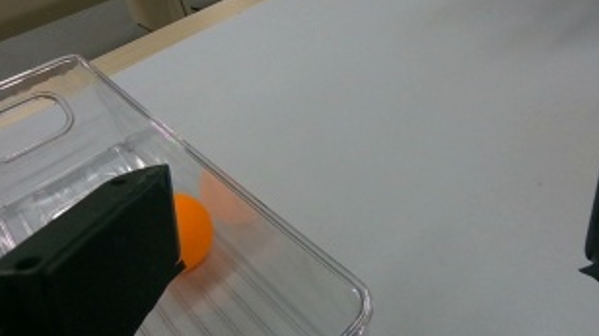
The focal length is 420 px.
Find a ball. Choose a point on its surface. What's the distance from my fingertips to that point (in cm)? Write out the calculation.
Where the fingertips would meet: at (384, 175), depth ≈ 11.4 cm
Ball: at (193, 232), depth ≈ 22.0 cm
Forward = object depth - fingertip depth = 22.0 - 11.4 = 10.6 cm
Right of the fingertips ≈ -9.1 cm
Down from the fingertips ≈ 3.7 cm
Straight-line distance = √(forward² + right² + down²) = √(10.6² + (-9.1)² + 3.7²) = 14.5 cm
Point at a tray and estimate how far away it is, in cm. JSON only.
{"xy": [228, 179], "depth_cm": 17.4}
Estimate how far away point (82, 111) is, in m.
0.29
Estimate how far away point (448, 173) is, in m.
0.26
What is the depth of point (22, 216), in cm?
26.9
